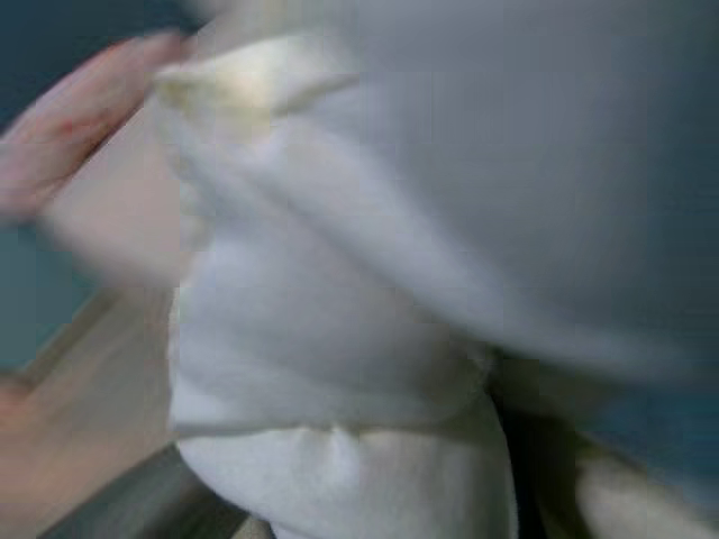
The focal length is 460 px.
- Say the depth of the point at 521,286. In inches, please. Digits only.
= 2.5
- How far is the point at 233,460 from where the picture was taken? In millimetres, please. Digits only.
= 63
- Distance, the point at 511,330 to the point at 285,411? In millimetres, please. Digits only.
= 34
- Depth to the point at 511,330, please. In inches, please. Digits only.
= 2.6
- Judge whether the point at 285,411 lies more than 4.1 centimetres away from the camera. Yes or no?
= Yes.
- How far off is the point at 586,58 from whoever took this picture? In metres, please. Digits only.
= 0.050
